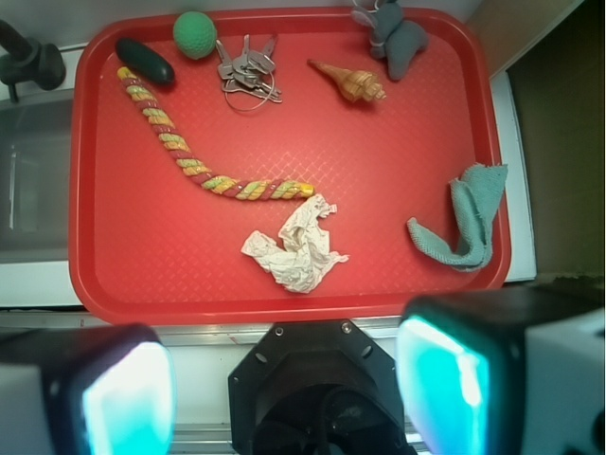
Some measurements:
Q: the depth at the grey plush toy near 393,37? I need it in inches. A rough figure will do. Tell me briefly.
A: Around 12 inches.
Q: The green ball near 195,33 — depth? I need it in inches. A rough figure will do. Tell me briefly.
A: 12 inches from the camera.
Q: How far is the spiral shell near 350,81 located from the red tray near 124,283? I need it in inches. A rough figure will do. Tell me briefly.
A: Approximately 12 inches.
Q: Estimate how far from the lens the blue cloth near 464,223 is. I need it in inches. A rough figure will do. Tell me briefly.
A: Its depth is about 12 inches.
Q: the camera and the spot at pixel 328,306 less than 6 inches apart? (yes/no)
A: no
